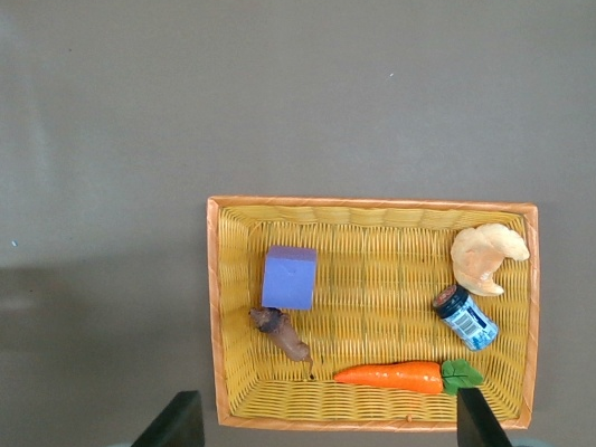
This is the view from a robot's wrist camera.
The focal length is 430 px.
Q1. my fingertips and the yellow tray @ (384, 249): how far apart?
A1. roughly 41.5cm

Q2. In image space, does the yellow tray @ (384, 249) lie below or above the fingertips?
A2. above

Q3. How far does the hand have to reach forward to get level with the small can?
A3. roughly 37.2cm

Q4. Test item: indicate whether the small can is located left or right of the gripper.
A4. right

